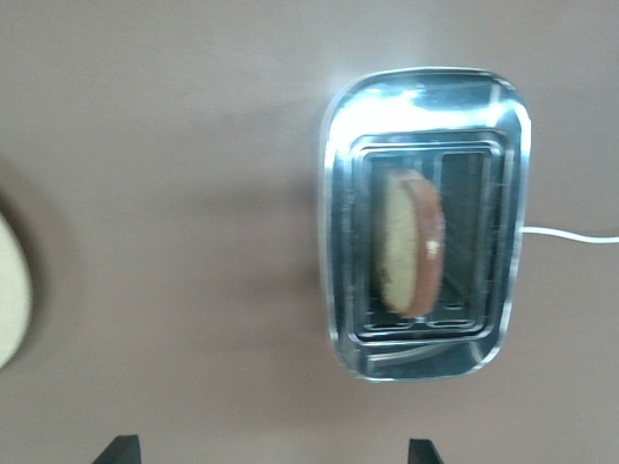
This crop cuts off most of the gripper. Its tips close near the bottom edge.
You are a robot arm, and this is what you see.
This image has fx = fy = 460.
Query: My fingers vs the bread seen at (x=409, y=220): how far apart, left to right (inches)? Positive means left.
Result: -3.1
Query: To have my jaws aim straight at the bread seen at (x=409, y=220), which way in my camera view: up or down?
Result: up
Query: What is the forward (approach-axis) distance from the jaw tips to the bread seen at (x=409, y=220) (inches)?
Result: 6.0
